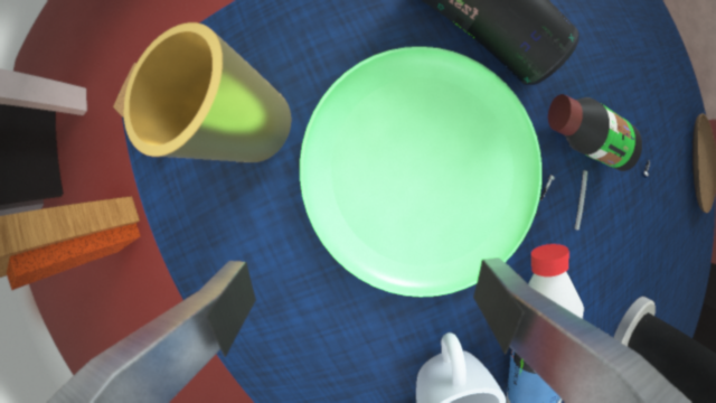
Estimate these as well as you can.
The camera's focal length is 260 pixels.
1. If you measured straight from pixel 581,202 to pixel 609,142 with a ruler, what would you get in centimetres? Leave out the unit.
6
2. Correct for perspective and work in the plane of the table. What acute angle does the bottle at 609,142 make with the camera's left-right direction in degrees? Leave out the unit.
10
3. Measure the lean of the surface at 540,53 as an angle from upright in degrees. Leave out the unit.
37
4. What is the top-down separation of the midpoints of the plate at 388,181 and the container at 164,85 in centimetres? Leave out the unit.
13
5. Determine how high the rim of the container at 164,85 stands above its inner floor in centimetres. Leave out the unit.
9
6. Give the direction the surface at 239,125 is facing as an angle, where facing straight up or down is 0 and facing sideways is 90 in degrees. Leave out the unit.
90
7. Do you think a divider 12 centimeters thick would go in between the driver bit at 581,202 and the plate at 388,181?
Nope
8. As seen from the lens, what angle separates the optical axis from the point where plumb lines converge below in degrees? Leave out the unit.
6
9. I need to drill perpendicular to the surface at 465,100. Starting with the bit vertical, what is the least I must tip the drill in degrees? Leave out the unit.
0
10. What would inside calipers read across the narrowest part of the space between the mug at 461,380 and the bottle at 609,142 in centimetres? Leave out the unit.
17
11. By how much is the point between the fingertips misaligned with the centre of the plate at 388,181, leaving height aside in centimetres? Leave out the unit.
7
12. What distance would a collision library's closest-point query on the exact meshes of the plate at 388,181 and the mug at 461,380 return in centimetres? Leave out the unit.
3
